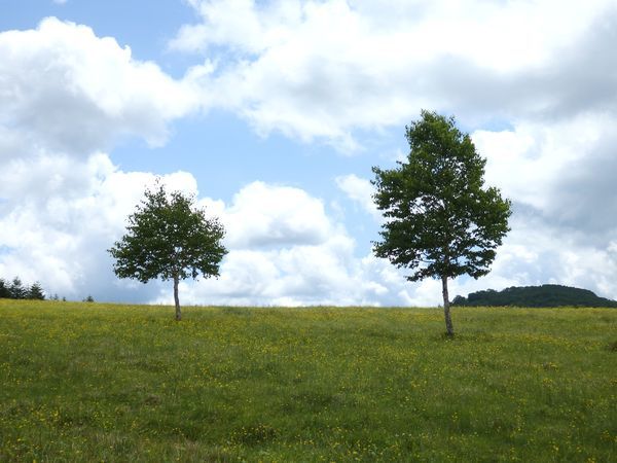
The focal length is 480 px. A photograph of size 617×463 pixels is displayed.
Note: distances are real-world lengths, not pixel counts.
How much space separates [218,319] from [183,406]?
25697 millimetres

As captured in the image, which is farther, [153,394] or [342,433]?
[153,394]

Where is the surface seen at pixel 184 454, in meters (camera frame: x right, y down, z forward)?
(-2.99, 5.37, 11.60)

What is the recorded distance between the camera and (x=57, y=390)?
17.5 meters

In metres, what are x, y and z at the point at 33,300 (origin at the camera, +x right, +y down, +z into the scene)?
(-34.00, 8.58, 59.47)

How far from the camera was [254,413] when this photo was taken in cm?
1535

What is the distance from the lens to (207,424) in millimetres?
14484

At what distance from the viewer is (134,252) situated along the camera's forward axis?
42688 millimetres

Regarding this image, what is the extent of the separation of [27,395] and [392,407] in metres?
12.7

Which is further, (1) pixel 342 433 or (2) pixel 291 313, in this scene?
(2) pixel 291 313

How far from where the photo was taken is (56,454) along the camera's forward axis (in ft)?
37.3

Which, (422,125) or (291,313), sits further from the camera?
(291,313)

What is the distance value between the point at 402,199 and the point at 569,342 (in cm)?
1510

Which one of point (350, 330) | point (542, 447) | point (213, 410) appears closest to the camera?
point (542, 447)

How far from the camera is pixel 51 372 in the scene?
19703 millimetres

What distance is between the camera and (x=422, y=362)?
925 inches

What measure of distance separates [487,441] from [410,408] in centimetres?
310

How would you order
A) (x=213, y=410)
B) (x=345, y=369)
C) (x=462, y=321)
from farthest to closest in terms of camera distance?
(x=462, y=321), (x=345, y=369), (x=213, y=410)

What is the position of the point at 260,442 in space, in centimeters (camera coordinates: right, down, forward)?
(-132, 582, 1324)

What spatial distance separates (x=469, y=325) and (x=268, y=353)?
77.5ft

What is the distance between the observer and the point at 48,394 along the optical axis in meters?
17.0

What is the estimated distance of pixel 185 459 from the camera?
11.2 m

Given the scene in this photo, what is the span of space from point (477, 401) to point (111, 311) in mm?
38872
